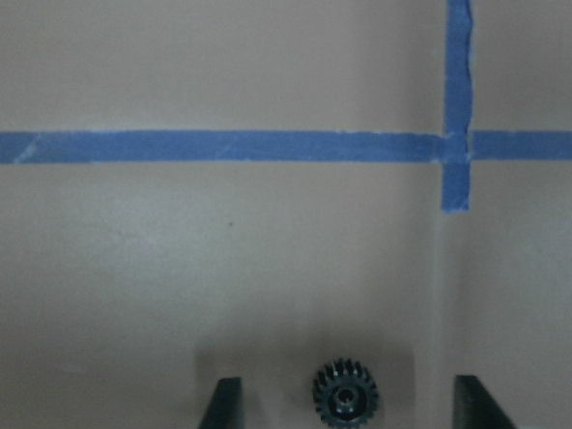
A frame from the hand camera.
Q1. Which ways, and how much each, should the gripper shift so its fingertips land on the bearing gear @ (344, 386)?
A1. Left: 1 mm; up: 6 mm; back: 6 mm

